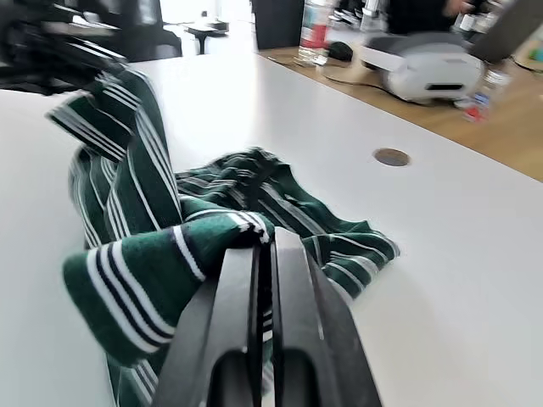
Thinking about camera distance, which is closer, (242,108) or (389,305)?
(389,305)

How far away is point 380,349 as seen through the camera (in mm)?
176

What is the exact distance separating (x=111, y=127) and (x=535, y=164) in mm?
520

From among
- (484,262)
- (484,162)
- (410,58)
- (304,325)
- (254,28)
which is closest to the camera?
(304,325)

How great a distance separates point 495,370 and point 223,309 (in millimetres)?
209

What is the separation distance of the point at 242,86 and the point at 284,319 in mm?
588

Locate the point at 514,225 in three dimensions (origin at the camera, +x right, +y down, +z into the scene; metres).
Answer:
(0.253, 0.008, 0.265)

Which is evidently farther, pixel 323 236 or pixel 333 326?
pixel 323 236

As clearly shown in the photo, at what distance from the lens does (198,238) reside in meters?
0.080

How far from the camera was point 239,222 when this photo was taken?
0.084 metres

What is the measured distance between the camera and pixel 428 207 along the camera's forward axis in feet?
0.934

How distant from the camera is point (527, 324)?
7.52 inches

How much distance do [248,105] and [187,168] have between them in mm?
220

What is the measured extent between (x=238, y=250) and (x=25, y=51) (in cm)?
24.6

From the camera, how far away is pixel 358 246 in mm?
221

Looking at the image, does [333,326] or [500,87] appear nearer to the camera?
[333,326]

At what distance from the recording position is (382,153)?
0.368 metres

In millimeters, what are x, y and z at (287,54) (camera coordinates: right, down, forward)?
(49, -477, 751)

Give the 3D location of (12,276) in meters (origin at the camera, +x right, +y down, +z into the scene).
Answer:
(-0.216, 0.049, 0.212)

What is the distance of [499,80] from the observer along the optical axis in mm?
410

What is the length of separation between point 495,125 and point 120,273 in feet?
1.971

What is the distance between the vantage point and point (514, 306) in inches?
7.92

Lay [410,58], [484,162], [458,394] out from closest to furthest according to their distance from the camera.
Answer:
[458,394], [484,162], [410,58]
